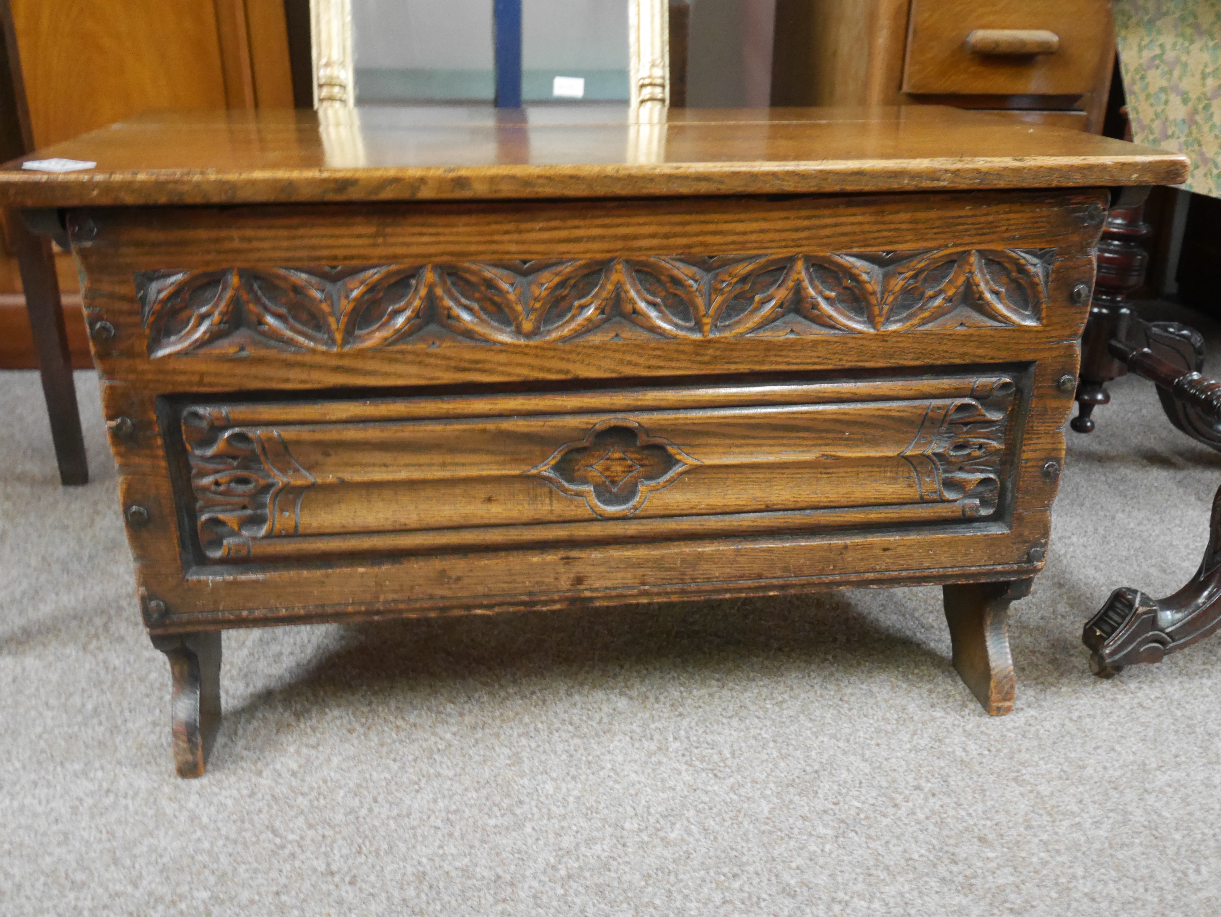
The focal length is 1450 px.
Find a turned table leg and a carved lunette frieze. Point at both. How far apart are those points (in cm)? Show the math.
Turned table leg: at (1110, 305), depth ≈ 162.7 cm
Carved lunette frieze: at (588, 298), depth ≈ 100.8 cm
Gap across the image ≈ 58.1 cm
Depth gap = 162.7 - 100.8 = 61.9 cm
Straight-line distance = √(gap across the image² + depth gap²) = √(58.1² + 61.9²) = 84.9 cm
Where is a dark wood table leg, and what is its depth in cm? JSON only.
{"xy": [51, 348], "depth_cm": 155.6}
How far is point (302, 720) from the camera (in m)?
1.176
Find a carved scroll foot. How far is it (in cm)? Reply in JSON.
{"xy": [193, 696], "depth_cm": 110.2}
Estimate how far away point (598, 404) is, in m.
1.035
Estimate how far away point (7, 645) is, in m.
1.286
